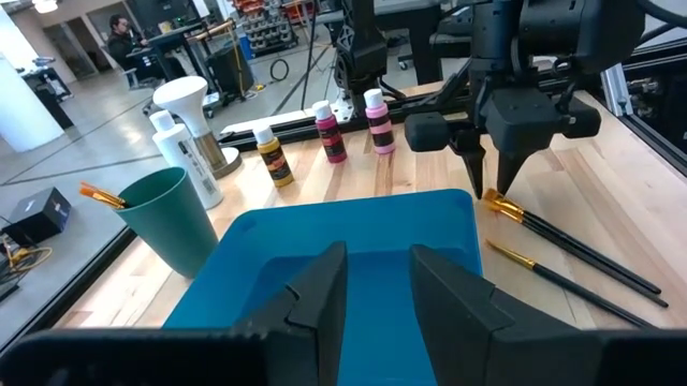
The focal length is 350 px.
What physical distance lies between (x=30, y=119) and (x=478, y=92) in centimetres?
604.5

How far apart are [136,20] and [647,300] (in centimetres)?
445.9

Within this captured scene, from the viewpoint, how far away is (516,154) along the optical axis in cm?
30.1

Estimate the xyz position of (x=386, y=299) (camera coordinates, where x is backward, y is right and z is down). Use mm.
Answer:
(-327, 38, 98)

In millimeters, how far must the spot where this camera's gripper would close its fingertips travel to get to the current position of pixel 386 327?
218

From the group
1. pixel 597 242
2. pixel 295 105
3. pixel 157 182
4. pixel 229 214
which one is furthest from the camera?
pixel 295 105

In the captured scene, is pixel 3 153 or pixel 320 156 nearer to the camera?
pixel 320 156

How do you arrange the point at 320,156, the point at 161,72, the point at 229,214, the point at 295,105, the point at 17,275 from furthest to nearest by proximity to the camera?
the point at 161,72 → the point at 295,105 → the point at 17,275 → the point at 320,156 → the point at 229,214

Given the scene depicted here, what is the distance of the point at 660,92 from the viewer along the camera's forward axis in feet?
1.768

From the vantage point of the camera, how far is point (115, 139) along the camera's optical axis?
4332 millimetres

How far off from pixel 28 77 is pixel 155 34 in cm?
248.3

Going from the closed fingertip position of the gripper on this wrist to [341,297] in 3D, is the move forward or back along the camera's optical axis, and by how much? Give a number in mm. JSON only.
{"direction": "back", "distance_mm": 18}

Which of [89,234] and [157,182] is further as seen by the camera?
[89,234]

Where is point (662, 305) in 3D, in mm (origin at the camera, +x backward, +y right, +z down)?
(-252, 232, 80)

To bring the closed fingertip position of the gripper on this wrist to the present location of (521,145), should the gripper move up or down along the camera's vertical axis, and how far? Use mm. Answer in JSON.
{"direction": "up", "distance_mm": 62}

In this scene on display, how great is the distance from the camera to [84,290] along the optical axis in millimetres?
469

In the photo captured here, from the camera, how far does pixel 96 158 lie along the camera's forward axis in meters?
3.907

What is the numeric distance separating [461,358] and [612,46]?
0.290 m

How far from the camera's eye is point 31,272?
2264 millimetres

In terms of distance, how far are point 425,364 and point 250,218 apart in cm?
23.6

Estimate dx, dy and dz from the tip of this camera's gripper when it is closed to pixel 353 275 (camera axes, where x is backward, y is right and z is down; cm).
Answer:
(-25.5, -0.3, 6.4)

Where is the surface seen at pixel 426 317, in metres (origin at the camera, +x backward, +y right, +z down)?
(-0.089, 0.021, 0.031)

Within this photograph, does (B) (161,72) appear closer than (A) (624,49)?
No

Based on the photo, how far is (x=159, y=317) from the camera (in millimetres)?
390

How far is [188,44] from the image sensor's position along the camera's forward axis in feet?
12.312

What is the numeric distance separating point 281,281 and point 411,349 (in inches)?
6.52

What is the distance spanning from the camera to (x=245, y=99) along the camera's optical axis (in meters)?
4.218
